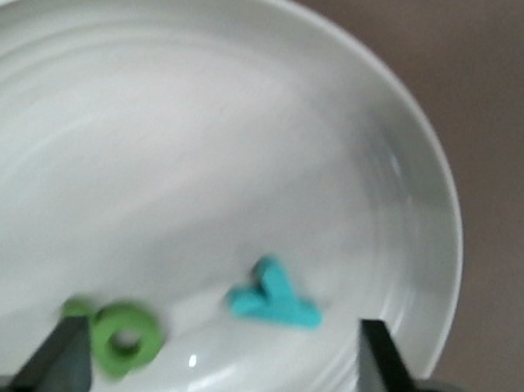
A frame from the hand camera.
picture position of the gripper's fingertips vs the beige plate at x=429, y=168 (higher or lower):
lower
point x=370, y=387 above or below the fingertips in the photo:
below
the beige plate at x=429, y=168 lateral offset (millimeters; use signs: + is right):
62
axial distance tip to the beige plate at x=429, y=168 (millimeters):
11
